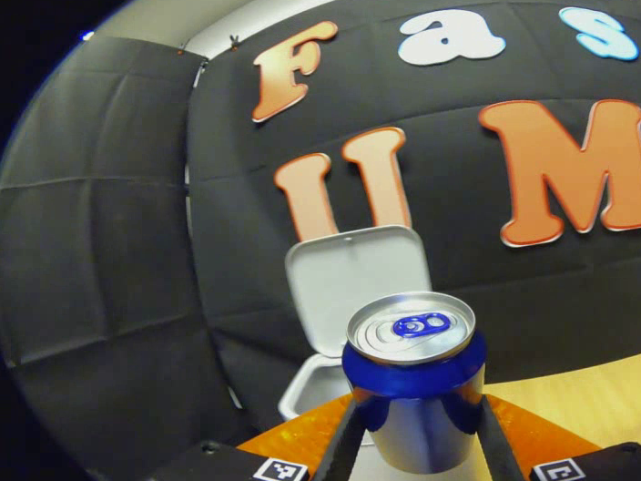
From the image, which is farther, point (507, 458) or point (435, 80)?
point (435, 80)

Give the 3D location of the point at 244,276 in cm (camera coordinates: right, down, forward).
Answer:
(-21.7, 10.7, 79.4)

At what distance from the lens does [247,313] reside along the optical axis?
2.588 ft

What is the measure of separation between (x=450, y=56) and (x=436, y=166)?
338 mm

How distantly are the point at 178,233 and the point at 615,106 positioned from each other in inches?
46.12

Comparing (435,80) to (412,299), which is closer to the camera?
(412,299)

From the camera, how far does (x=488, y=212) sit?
1.622 ft

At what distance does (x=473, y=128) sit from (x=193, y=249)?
81.6cm

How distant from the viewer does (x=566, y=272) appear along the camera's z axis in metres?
0.424

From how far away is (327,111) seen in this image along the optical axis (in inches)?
26.92

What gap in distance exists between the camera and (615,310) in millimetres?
369

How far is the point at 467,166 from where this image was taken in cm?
50.6

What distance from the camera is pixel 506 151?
0.456m

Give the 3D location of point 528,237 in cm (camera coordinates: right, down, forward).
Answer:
(39.3, -1.3, 45.4)

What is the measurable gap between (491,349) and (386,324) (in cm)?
60.2

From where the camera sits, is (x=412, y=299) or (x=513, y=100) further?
(x=513, y=100)

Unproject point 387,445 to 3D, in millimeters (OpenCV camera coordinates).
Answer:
(22, 111, 105)

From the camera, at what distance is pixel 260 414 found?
0.766 metres

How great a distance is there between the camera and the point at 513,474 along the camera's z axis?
4.7 cm

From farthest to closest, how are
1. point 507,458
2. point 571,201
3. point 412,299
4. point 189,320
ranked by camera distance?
point 189,320
point 571,201
point 412,299
point 507,458

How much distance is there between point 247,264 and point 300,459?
2.433 ft

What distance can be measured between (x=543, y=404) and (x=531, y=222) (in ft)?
1.570

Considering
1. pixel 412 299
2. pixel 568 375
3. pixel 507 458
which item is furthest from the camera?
pixel 568 375
